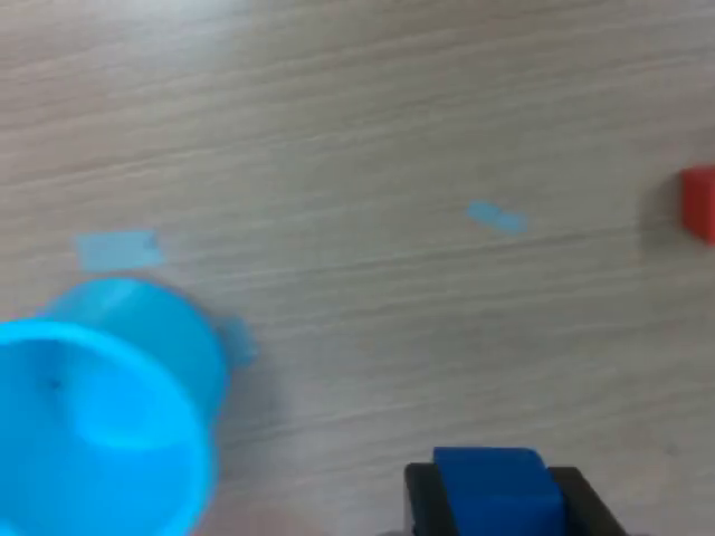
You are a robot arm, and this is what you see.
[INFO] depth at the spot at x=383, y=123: 10.6 in
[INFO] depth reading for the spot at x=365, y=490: 12.8 in
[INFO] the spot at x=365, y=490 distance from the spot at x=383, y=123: 6.8 in
